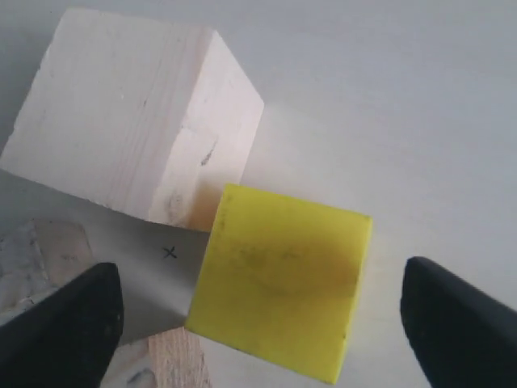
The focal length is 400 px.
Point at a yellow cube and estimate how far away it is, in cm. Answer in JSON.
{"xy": [275, 297], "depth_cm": 14.6}
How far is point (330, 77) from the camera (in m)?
0.22
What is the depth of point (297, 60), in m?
0.23
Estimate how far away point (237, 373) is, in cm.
20.3
